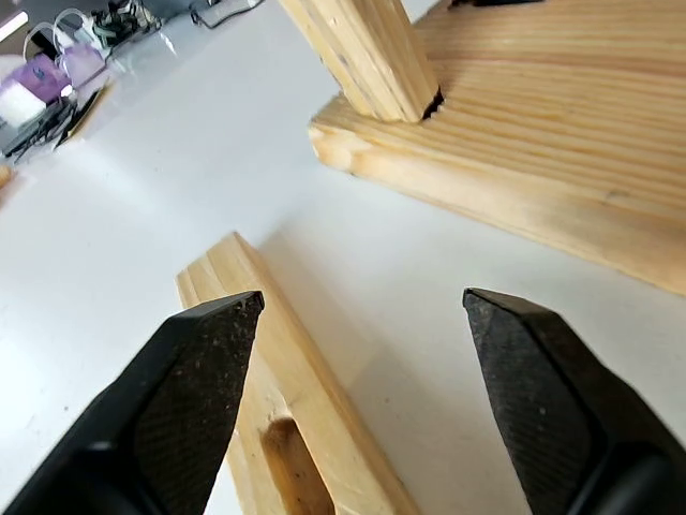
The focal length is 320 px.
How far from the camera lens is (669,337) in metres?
0.090

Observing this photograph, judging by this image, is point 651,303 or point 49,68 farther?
point 49,68

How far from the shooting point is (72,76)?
694 millimetres

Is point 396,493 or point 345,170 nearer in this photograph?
point 396,493

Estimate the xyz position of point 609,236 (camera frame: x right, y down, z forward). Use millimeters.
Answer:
(79, -13, 100)

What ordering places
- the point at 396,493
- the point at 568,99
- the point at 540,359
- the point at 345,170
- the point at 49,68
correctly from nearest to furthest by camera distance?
the point at 540,359 < the point at 396,493 < the point at 568,99 < the point at 345,170 < the point at 49,68

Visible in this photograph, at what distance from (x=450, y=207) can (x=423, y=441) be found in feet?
0.311

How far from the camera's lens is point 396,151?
0.485ft

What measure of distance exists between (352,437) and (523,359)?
2.02 inches

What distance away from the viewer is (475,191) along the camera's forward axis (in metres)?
0.128

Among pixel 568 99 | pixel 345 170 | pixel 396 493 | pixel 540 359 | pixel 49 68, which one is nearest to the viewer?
pixel 540 359

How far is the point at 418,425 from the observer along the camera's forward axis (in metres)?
0.105

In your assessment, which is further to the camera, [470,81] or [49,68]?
[49,68]

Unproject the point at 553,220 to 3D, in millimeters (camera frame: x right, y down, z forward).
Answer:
(68, -20, 111)

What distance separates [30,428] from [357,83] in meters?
0.239

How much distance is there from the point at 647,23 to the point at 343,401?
0.634 feet

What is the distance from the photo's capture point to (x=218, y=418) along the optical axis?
2.91 inches

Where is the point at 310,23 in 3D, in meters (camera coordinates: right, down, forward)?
(-0.016, -0.099, 0.126)

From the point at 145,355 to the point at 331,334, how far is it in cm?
8.2

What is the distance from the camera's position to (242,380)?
8.9cm

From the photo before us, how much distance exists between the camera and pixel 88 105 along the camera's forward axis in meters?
0.576

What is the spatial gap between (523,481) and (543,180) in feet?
0.296

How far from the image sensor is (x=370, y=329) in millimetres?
131
